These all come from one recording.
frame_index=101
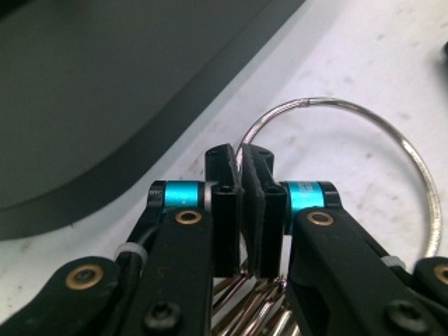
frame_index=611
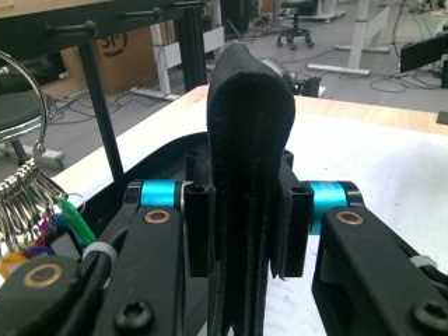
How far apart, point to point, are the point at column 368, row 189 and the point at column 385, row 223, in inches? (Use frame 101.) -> 0.6
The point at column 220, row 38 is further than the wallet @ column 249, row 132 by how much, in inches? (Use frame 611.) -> 96.3
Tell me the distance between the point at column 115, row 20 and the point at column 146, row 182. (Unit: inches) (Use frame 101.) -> 4.2
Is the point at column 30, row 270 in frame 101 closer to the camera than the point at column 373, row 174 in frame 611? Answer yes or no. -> Yes
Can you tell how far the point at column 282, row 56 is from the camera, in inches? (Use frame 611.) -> 118.4
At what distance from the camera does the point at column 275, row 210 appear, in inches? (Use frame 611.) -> 3.3
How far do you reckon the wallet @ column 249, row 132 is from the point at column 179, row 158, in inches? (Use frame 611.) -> 12.5
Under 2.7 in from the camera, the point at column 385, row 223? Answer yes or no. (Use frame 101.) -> No
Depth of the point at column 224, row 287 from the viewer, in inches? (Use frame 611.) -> 3.6
